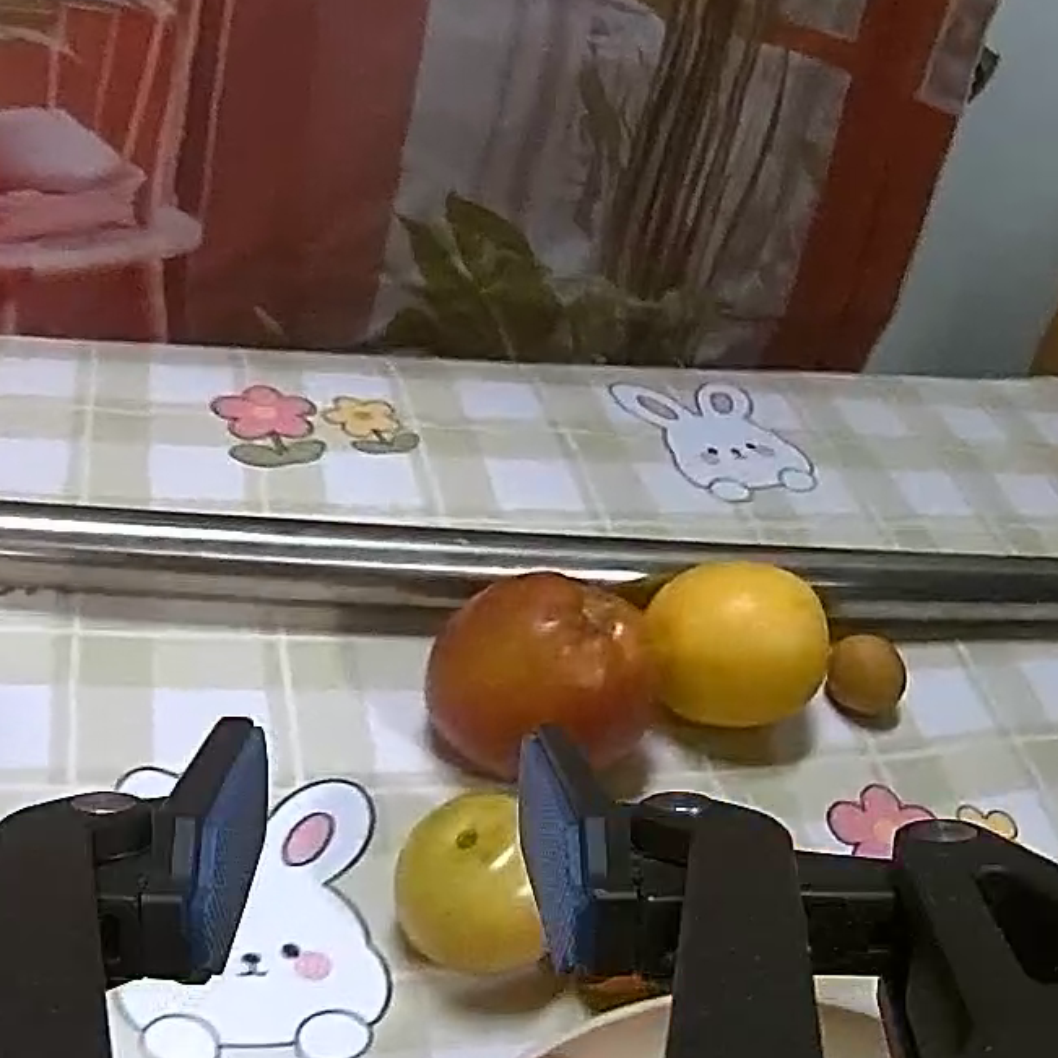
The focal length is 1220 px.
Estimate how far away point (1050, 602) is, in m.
0.436
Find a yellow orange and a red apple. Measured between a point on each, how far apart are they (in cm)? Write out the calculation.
Yellow orange: at (735, 644), depth ~ 35.8 cm
Red apple: at (537, 670), depth ~ 32.7 cm
Offset across the image ~ 6.6 cm
Depth offset = 35.8 - 32.7 = 3.1 cm
Total distance = sqrt(offset across the image**2 + depth offset**2) = sqrt(6.6**2 + 3.1**2) = 7.3 cm
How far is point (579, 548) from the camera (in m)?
0.400
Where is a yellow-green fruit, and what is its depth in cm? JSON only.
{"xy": [470, 881], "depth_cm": 28.0}
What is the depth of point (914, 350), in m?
1.101
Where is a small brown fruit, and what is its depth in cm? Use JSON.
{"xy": [867, 675], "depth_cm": 38.6}
